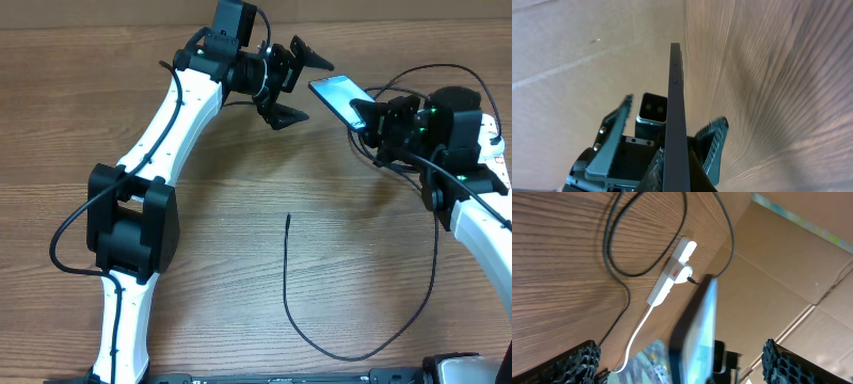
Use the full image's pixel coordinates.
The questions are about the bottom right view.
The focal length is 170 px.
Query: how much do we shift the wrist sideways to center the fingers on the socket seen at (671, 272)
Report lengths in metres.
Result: Left 0.028 m.
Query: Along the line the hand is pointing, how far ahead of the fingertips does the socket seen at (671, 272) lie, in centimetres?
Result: 32.6 cm.
